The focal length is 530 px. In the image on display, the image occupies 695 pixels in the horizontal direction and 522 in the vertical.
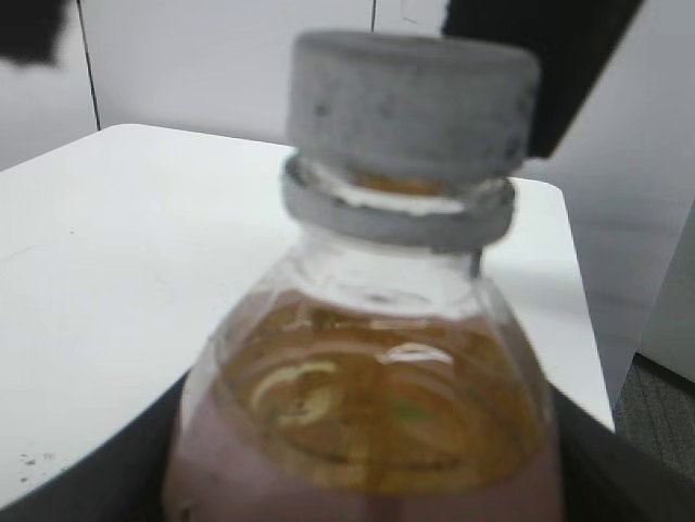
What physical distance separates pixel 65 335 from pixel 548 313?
1.081ft

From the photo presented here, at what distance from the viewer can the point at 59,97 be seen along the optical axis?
0.708 meters

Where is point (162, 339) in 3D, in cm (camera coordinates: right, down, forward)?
(-11.9, 6.2, 34.5)

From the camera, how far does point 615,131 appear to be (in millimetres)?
571

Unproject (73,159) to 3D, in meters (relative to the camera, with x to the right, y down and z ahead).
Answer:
(-0.311, -0.095, 0.610)

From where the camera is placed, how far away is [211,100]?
699 mm

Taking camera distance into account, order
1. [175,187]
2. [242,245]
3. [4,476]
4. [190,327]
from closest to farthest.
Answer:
[4,476] < [190,327] < [242,245] < [175,187]

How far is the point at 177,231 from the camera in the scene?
0.474m

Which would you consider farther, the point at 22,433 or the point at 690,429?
the point at 690,429

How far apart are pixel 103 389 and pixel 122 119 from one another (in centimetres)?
54.9

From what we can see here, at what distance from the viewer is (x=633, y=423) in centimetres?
109.8

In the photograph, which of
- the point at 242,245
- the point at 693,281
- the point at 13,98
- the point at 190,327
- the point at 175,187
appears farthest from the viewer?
the point at 693,281

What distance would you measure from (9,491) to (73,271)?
0.644 feet

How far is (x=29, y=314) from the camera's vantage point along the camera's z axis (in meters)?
0.363

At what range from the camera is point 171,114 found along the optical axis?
0.728 metres

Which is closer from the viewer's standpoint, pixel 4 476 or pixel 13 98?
pixel 4 476

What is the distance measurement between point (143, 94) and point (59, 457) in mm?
570

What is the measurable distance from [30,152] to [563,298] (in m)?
0.652

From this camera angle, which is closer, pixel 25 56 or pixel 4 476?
pixel 4 476

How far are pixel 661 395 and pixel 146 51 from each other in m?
1.206

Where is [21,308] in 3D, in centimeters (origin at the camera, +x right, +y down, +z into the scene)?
(-22.3, 4.4, 36.8)

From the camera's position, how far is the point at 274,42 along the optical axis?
2.093 feet

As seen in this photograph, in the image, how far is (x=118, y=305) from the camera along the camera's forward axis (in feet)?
1.232
